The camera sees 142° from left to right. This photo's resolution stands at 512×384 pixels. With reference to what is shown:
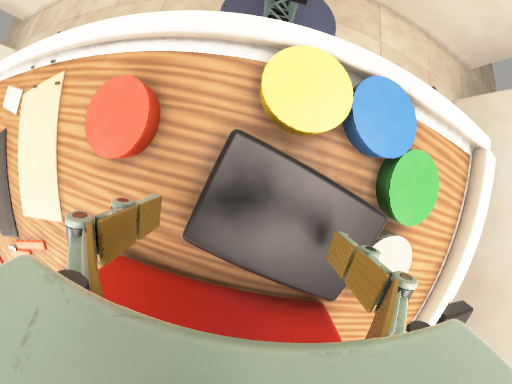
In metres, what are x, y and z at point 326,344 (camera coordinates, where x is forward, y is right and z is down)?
(0.028, 0.012, 0.027)

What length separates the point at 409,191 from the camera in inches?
8.97

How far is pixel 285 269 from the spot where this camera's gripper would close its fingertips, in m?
0.07

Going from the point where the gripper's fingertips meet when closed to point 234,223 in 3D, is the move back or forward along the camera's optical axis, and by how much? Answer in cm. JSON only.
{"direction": "forward", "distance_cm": 2.0}

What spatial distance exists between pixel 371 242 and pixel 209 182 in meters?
0.21

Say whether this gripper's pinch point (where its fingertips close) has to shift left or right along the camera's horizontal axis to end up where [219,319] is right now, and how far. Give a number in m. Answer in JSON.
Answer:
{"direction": "left", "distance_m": 0.031}

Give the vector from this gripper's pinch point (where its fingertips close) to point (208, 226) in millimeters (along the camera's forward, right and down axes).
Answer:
(20, -42, 0)

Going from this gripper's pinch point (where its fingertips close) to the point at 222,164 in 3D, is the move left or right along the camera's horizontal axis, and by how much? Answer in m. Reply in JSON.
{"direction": "left", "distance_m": 0.025}

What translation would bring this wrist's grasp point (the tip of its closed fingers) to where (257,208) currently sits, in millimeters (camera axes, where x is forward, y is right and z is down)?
(18, 11, -20)

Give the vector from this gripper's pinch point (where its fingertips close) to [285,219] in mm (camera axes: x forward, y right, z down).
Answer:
(20, 41, -8)

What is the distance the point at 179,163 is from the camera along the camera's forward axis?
24.9 cm

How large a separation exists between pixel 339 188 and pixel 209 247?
0.519 ft

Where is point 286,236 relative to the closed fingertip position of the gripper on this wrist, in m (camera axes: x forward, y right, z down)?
(0.023, 0.042, 0.011)

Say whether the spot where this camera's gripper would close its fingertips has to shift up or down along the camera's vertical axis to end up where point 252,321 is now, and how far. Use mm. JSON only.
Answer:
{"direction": "down", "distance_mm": 112}

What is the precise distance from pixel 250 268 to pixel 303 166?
0.420 ft

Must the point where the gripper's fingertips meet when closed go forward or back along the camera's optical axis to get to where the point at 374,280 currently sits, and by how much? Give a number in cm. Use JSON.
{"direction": "back", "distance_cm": 7.9}

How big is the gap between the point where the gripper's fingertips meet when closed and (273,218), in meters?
0.04

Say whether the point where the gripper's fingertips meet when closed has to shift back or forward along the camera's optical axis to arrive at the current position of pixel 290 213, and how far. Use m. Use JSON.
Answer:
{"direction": "forward", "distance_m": 0.020}

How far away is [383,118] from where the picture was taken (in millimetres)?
212

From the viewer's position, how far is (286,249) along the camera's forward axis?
0.729 feet
